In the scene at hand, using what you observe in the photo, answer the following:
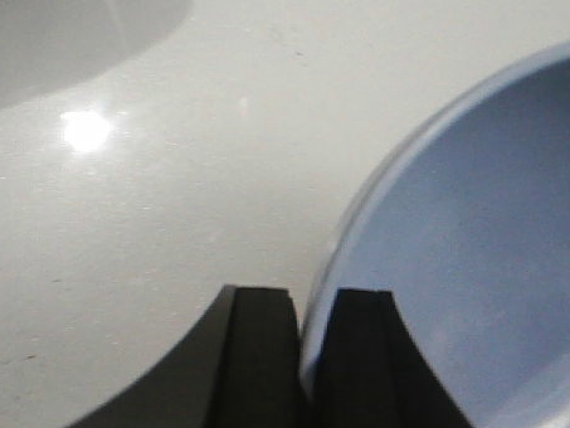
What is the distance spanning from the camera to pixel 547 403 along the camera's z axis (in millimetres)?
162

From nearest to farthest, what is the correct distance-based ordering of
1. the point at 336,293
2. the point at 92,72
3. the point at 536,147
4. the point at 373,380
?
the point at 373,380
the point at 336,293
the point at 536,147
the point at 92,72

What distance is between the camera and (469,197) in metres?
0.15

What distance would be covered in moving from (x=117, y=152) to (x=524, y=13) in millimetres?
238

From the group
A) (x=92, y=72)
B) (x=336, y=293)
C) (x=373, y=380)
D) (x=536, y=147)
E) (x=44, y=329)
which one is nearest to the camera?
(x=373, y=380)

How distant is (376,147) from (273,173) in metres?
0.06

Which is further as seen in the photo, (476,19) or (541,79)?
(476,19)

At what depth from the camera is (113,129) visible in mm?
326

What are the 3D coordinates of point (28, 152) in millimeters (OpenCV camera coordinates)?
(-131, -31, 323)

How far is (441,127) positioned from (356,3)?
23.4 centimetres

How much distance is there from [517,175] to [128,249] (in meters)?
0.21

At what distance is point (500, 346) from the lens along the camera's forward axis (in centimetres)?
16.1

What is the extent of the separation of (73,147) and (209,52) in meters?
0.09

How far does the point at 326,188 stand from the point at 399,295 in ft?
0.55

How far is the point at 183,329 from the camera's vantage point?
0.973ft

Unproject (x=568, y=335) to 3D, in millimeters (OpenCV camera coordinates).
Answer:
(75, 32, 163)

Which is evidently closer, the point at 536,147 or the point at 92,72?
the point at 536,147

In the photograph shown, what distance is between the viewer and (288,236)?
0.31 metres

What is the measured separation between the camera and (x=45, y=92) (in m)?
0.33

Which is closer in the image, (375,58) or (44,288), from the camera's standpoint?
(44,288)

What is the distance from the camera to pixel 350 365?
9.2 centimetres

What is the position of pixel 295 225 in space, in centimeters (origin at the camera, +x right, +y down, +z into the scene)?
(0.5, 0.6, 31.0)

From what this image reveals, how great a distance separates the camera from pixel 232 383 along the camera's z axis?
8.9 cm
